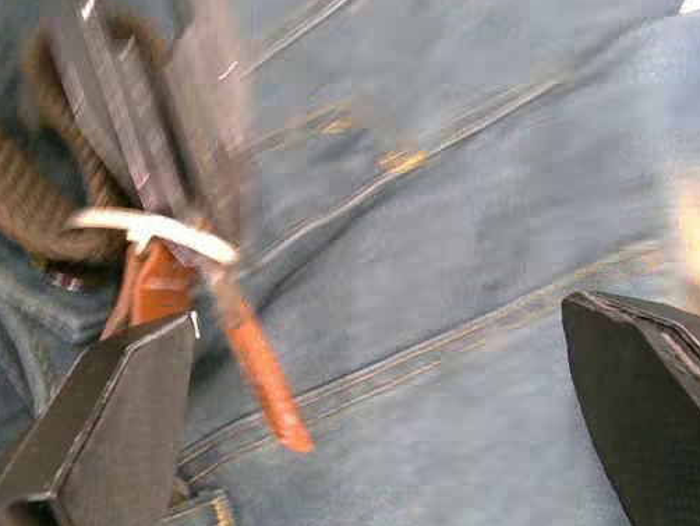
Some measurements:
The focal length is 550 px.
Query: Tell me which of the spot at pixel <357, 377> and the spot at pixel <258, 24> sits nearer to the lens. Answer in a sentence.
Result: Weighing the spot at pixel <357, 377> against the spot at pixel <258, 24> for camera distance, the nearer is the spot at pixel <357, 377>.
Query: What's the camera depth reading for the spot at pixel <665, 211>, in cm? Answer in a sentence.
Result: The camera is separated from the spot at pixel <665, 211> by 25.4 cm.
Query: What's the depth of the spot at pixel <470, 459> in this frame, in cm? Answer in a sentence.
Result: The spot at pixel <470, 459> is at a depth of 20.9 cm.
